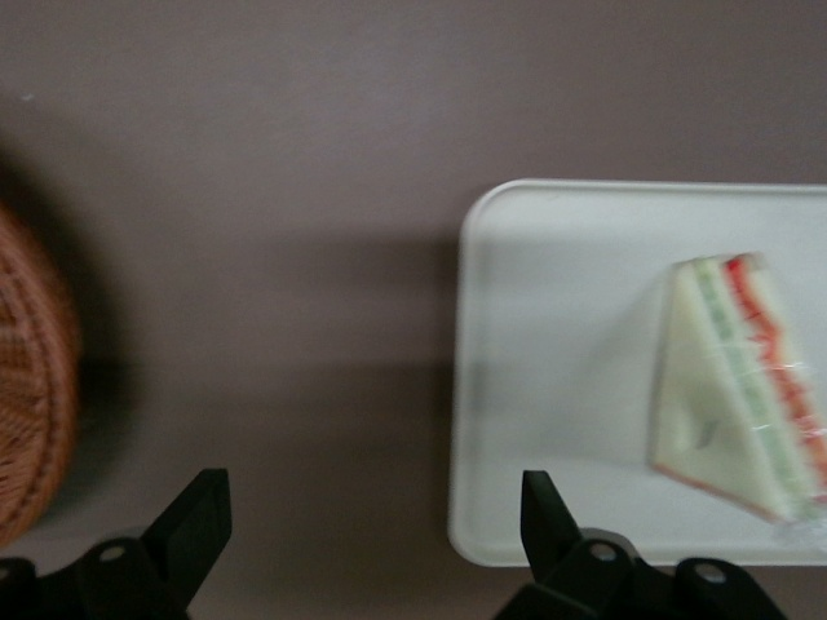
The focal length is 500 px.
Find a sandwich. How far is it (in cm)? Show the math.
Location: (737, 389)
Endpoints: (737, 256), (737, 504)
Apparent size = 504 - 256 = 248 px
Real size ≈ 14.2 cm
Distance from the camera = focal length * real size / apparent size = 500 * 14.2 / 248 = 28.6 cm
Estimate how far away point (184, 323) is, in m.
0.310
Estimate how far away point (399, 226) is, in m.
0.298
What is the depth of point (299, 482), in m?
0.346
